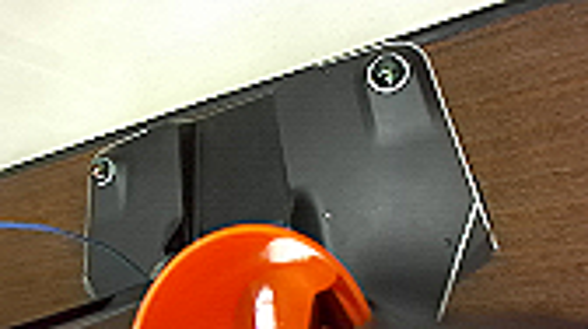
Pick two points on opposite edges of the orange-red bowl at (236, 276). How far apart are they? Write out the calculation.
Physical size ≈ 7.2 cm
Edge pixels: (159, 276), (348, 276)
Size in pixels = 348 − 159 = 189 px
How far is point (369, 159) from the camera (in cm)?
42.9
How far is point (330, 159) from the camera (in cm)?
44.9
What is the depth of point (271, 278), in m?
0.140
